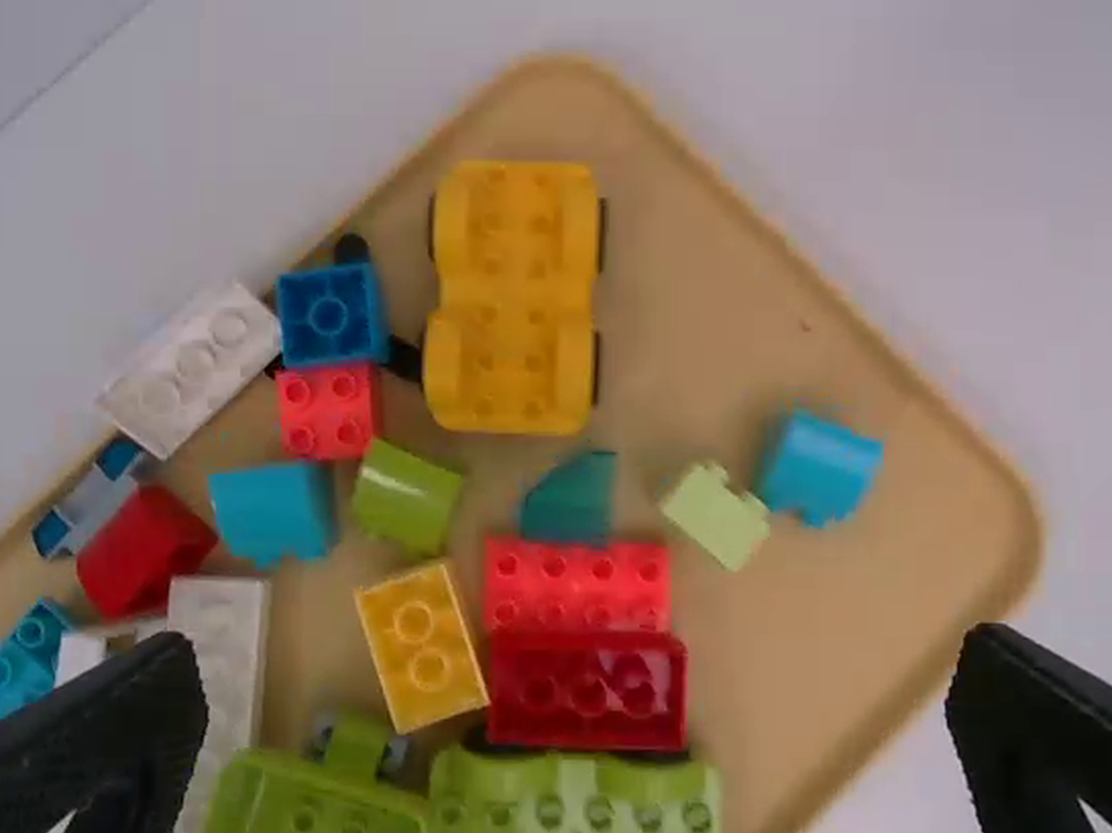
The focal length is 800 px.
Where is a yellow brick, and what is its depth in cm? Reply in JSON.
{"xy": [420, 642], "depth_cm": 26.3}
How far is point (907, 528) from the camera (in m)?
0.293
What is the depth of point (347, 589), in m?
0.290
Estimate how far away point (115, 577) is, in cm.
26.8
